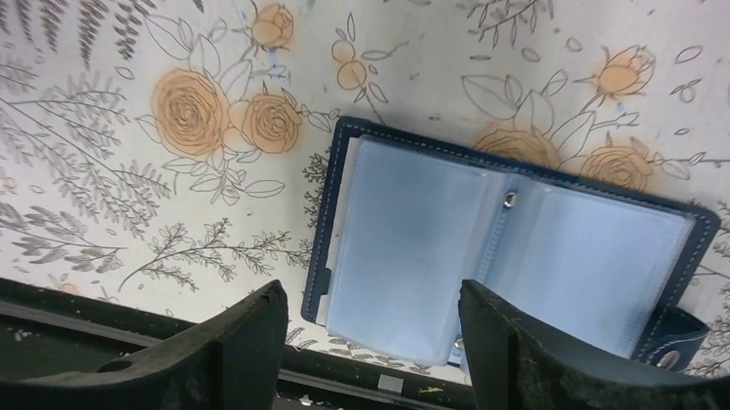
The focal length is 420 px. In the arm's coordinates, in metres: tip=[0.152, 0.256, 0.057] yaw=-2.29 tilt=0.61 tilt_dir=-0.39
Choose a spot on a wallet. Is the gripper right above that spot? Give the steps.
Wallet: at (444, 214)
Going straight down, the gripper lands at: (393, 255)
Offset right in the picture ≈ 0.022 m
Offset up in the picture ≈ 0.019 m
Picture right, in the arm's axes = (cos(yaw), sin(yaw)) = (cos(-2.29), sin(-2.29)) = (-0.659, -0.752)
Picture up, in the arm's axes = (-sin(yaw), cos(yaw)) = (0.752, -0.659)
Move = offset right × picture right + offset up × picture up = 0.022 × (-0.659, -0.752) + 0.019 × (0.752, -0.659) = (0.000, -0.029) m
Goal = tip + move = (0.152, 0.256) + (0.000, -0.029) = (0.152, 0.227) m
Length of the move = √(0.000² + (-0.029)²) = 0.029 m
Lined up (within 0.02 m)? 0.029 ≥ 0.02, so no
